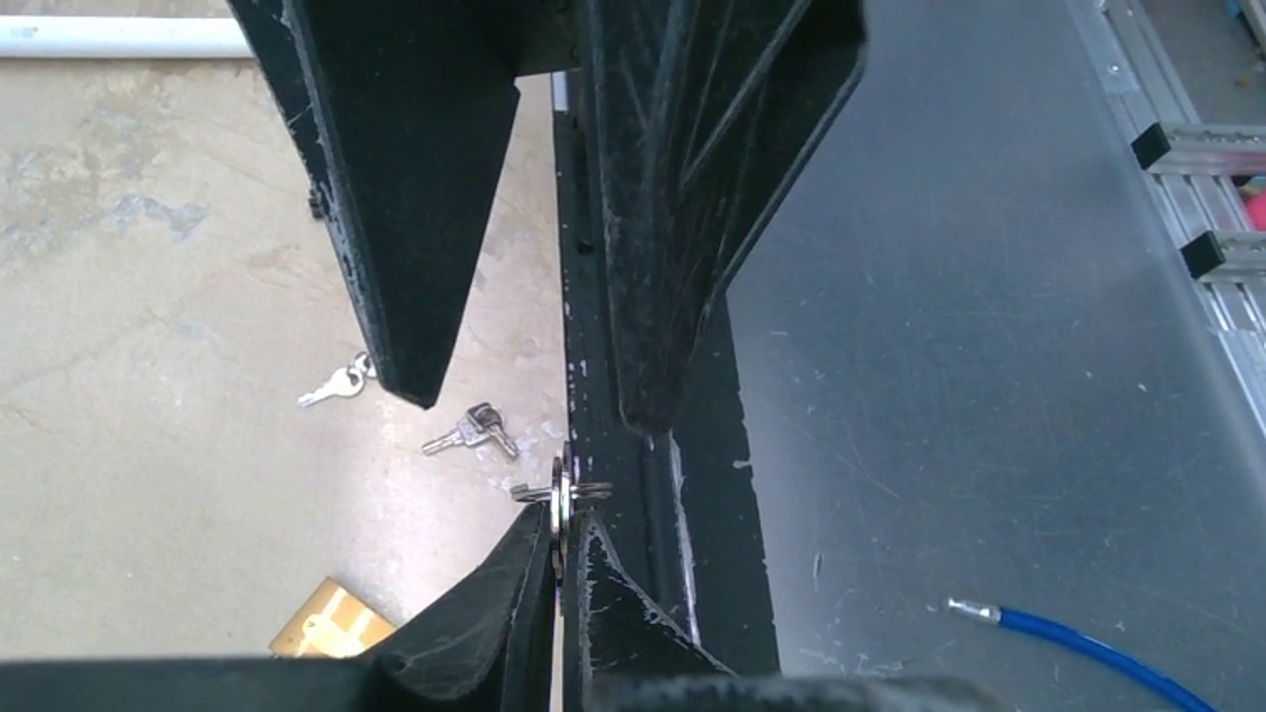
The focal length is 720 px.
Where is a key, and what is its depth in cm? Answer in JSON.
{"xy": [484, 416], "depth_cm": 44.0}
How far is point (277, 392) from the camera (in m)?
0.43
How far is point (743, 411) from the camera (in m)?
0.46
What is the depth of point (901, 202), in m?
0.56
